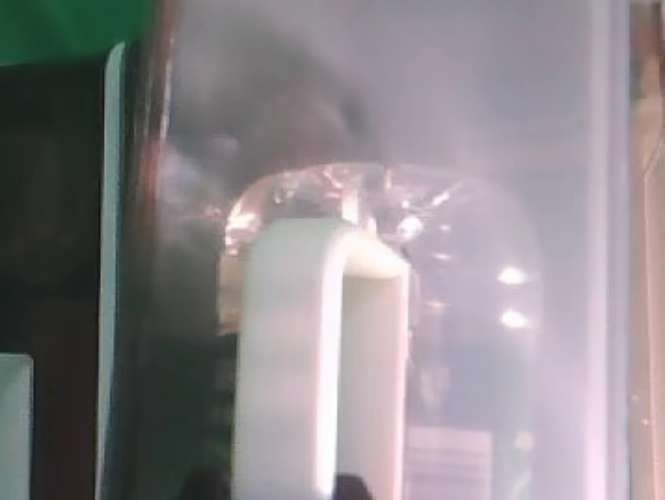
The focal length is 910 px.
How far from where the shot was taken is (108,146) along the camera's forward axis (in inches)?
12.37

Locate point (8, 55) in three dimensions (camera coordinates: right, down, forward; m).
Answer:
(-0.150, -0.090, 0.418)

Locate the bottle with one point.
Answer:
[459, 364]

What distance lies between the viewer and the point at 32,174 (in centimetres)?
32.4

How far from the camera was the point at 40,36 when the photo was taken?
0.45m

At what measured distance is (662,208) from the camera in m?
0.27

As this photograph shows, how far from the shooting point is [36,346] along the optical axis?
1.013 ft

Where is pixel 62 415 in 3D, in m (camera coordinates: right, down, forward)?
(-0.091, 0.055, 0.301)

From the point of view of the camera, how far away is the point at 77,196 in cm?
31.7

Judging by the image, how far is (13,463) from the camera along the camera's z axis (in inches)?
11.54

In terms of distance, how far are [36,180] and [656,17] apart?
21.1 centimetres

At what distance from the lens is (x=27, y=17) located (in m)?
0.44
